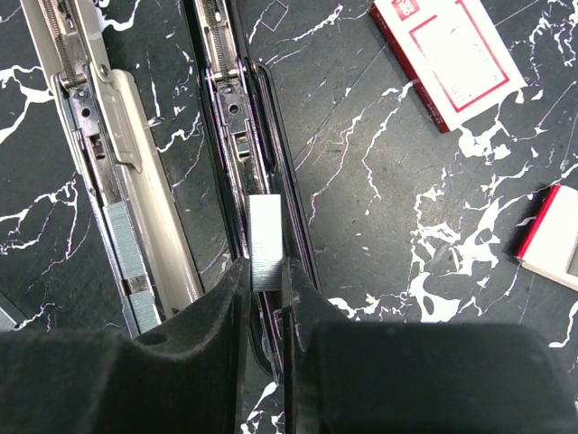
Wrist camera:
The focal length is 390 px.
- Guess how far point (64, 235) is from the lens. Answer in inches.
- Somewhere near 8.0in.
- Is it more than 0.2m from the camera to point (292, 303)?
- No
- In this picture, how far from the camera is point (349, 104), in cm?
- Approximately 18.9cm.
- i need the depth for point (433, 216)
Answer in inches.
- Approximately 7.5in.
